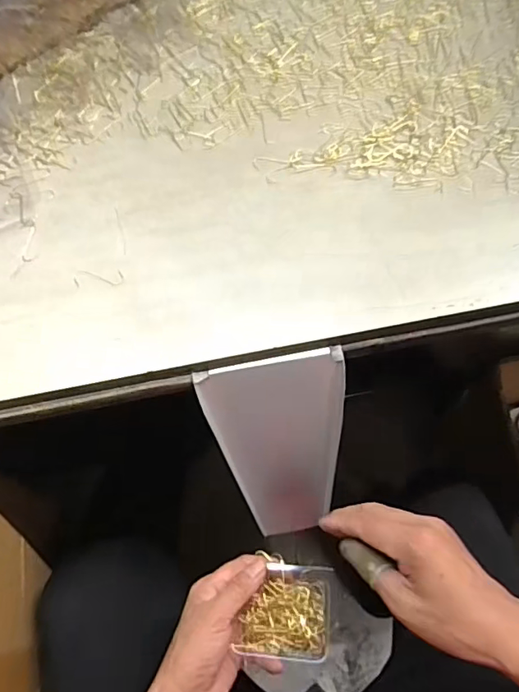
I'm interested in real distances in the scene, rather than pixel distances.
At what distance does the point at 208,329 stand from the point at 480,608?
26.7cm

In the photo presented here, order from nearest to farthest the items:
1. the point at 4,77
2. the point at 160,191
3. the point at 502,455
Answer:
the point at 160,191 → the point at 4,77 → the point at 502,455

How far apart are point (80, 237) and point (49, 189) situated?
6.5 cm

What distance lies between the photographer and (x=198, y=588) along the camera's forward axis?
430 mm

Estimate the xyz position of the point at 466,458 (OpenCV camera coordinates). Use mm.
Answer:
(327, 177, 805)

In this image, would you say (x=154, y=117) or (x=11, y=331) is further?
(x=154, y=117)

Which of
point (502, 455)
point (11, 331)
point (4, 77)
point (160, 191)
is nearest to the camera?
point (11, 331)

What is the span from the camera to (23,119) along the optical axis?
0.50 meters

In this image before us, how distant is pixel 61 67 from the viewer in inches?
20.94

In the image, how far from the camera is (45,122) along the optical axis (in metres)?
0.50

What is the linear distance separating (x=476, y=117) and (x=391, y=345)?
25.2 centimetres

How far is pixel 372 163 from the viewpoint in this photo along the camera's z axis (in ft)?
1.53

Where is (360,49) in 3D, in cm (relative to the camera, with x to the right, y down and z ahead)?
(10.5, -30.9, 53.1)

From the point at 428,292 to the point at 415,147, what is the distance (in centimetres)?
15.6

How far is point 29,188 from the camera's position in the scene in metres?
0.47

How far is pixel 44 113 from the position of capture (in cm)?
50.7

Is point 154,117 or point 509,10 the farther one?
point 509,10

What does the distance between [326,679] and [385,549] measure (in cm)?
77.5

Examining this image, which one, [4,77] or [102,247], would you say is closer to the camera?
[102,247]

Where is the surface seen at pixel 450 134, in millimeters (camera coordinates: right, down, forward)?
(179, -198, 477)

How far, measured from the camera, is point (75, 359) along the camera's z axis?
1.306 feet

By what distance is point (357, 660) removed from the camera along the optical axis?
95.4cm

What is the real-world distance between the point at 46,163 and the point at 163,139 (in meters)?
0.11
